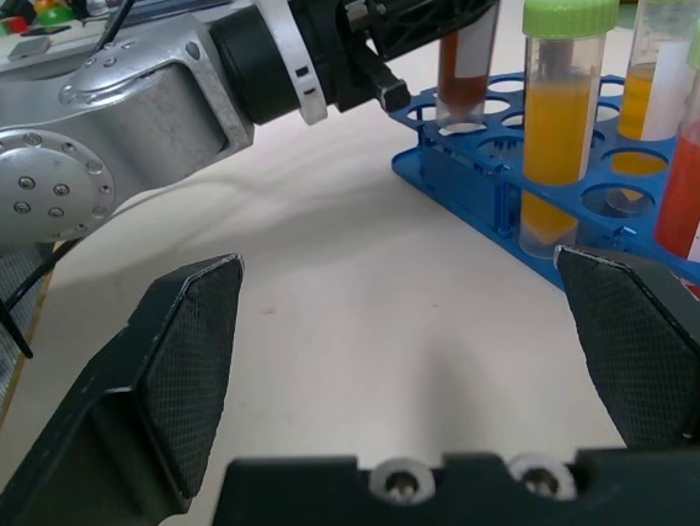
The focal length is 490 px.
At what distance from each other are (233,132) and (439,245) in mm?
120

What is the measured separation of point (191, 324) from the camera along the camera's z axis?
7.6 cm

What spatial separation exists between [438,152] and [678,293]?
215 millimetres

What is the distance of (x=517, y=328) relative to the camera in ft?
0.68

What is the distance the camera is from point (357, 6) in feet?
0.62

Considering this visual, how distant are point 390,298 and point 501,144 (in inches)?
4.08

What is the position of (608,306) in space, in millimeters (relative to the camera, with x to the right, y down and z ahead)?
(44, 7, 82)

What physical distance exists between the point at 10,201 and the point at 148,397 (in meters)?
0.17

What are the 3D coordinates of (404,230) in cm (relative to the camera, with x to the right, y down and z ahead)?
(3.1, -1.8, 27.5)

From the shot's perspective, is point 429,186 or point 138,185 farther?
point 429,186

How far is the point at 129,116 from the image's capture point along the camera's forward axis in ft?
0.61

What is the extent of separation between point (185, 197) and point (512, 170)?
23.3 cm

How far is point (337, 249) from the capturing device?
0.890ft

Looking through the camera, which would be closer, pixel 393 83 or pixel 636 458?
pixel 636 458

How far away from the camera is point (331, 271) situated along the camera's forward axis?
0.842 ft

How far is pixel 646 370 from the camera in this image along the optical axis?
7.1 cm

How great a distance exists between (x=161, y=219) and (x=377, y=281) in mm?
172

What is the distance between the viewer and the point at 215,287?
0.293 feet

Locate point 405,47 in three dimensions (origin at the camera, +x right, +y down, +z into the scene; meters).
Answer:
(0.024, -0.094, 0.209)

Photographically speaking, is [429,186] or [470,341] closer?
[470,341]

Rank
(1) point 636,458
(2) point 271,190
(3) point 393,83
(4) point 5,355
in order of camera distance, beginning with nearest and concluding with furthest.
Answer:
(1) point 636,458
(3) point 393,83
(4) point 5,355
(2) point 271,190

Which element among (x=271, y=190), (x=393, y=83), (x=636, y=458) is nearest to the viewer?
(x=636, y=458)

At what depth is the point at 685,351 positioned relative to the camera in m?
0.06
